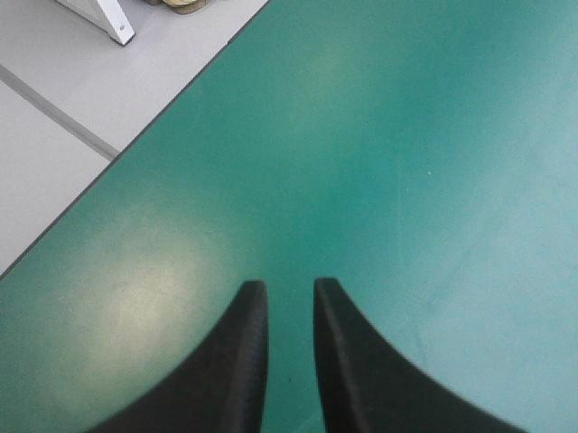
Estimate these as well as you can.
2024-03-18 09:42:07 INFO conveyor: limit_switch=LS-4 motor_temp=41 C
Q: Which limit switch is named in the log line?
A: The log line names limit switch LS-4.
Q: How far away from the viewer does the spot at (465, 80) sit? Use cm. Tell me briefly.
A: Somewhere near 27.3 centimetres.
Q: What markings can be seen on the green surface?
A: The green surface is mostly plain, with a few tiny pale specks and faint scuffs.
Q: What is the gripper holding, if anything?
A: Nothing
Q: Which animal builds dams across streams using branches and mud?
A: The beaver
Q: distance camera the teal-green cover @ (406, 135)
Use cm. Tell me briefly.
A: 26.2 centimetres, roughly.
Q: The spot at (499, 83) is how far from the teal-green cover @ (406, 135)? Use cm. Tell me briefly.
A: It comes to 6.8 centimetres.
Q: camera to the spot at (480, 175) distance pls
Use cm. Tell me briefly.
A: It's 25.2 centimetres away.
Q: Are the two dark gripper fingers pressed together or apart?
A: The two dark fingers are apart, with a gap between their tips.
